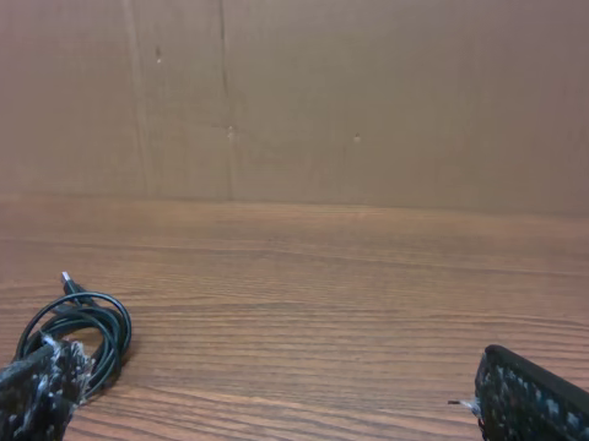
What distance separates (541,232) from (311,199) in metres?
0.330

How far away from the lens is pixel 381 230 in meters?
0.557

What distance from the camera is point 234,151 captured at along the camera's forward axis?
62.1cm

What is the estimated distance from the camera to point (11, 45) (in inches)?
23.09

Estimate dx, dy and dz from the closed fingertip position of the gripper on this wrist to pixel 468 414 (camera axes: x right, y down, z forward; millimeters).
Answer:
(129, 108, 197)

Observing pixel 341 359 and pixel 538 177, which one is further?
pixel 538 177

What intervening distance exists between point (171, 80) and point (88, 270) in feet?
0.982

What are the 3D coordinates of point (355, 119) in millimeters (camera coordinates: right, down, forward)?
(88, -148, 582)

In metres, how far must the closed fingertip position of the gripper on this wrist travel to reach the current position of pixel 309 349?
0.270

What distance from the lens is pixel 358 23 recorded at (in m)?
0.530

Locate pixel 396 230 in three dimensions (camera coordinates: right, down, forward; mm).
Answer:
(142, 14, 557)

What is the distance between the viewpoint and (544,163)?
58.2 centimetres

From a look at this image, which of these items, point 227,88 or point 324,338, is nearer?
point 324,338

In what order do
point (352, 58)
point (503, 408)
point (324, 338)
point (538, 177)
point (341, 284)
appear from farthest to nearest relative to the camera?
point (538, 177) → point (352, 58) → point (341, 284) → point (324, 338) → point (503, 408)

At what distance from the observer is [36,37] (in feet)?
1.896

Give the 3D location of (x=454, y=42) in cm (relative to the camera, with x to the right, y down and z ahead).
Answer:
(21.2, -23.6, 52.7)

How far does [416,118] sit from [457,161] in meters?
0.090

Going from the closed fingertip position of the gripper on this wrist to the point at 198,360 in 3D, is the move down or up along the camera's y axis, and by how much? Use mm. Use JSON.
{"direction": "down", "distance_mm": 86}

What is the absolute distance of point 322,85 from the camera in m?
0.567

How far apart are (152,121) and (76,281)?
281 millimetres

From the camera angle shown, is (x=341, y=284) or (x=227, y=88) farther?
(x=227, y=88)

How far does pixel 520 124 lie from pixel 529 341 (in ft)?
1.095

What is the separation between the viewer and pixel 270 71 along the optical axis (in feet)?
1.858

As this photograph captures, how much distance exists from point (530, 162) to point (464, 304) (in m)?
0.297

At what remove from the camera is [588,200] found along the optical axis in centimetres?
59.8

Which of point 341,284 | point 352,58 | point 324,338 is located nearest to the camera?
point 324,338

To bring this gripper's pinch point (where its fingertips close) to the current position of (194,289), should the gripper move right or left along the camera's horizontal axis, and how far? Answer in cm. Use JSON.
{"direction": "left", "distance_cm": 10.6}
